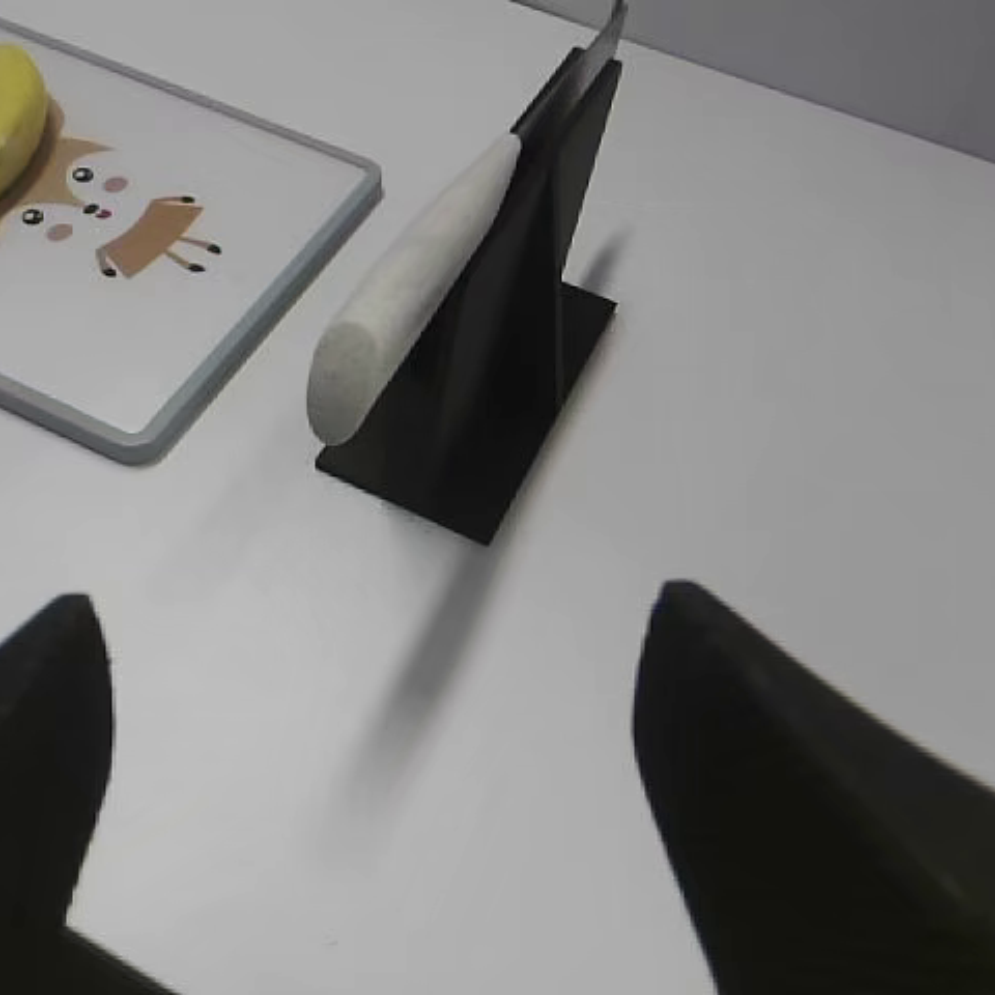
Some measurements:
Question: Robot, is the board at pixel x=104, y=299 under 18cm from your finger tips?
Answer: no

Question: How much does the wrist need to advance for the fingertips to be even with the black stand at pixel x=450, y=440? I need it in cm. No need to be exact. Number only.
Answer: 26

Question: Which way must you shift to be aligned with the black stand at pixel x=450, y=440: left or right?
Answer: right

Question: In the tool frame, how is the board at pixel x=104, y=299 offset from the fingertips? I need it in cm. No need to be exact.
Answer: 12 left, 5 down and 34 forward

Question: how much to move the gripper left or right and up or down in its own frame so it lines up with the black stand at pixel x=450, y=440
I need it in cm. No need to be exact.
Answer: 3 right and 8 down

